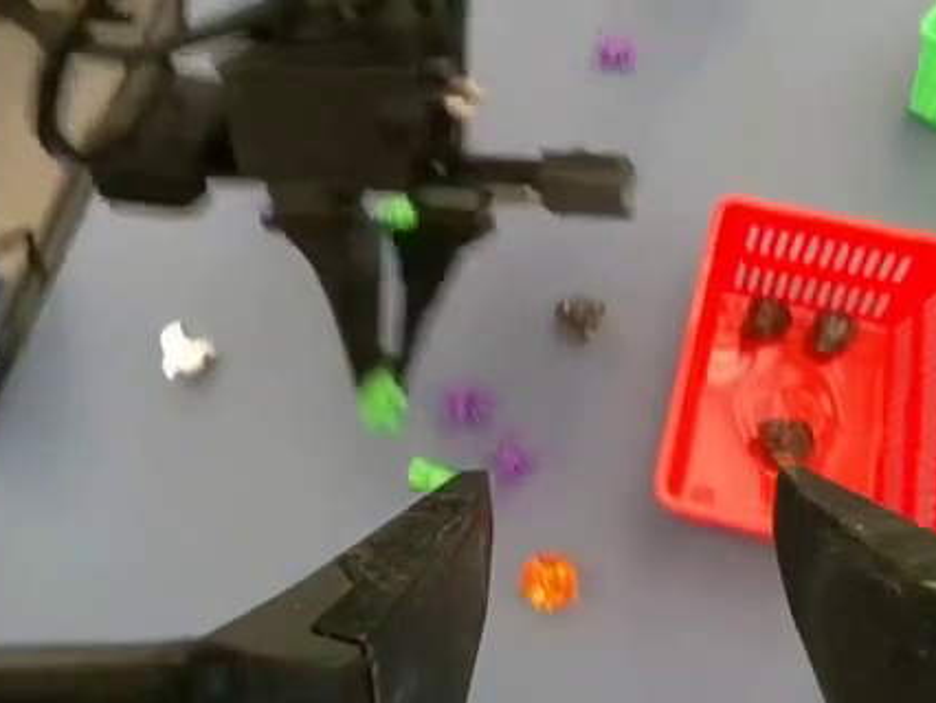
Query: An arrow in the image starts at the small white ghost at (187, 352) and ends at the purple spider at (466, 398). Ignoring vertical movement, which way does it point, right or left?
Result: Right.
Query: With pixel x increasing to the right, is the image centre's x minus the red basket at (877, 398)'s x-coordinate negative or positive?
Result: Negative.
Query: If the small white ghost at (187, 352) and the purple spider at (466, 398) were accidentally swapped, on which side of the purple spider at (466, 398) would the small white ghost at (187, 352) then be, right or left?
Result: Right.
